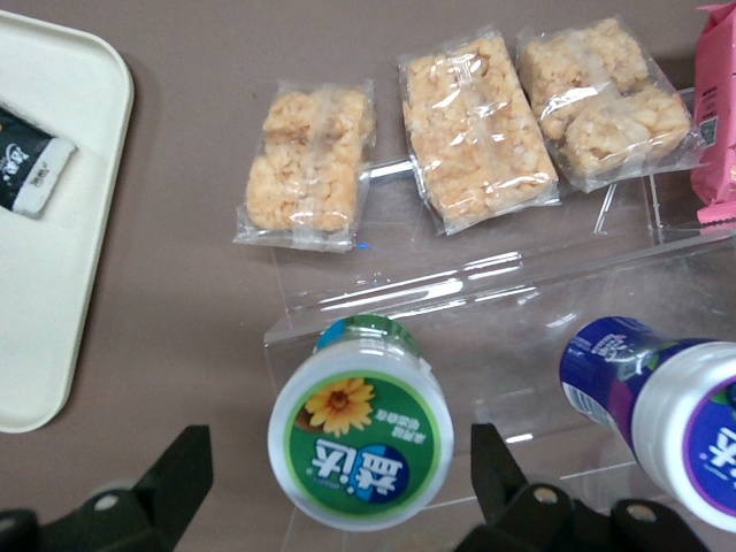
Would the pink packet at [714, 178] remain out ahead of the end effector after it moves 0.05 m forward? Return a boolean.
true
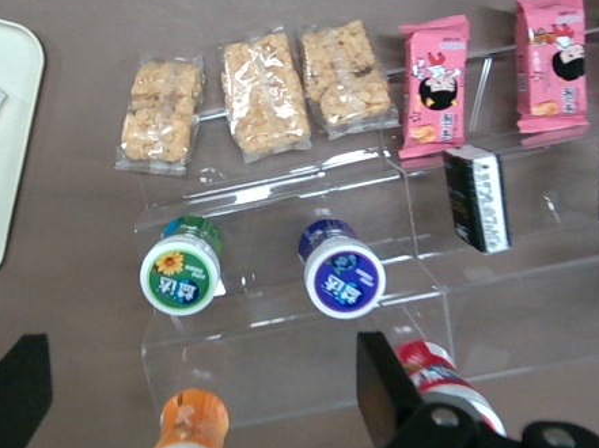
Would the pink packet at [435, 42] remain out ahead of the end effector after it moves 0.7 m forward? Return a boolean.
false
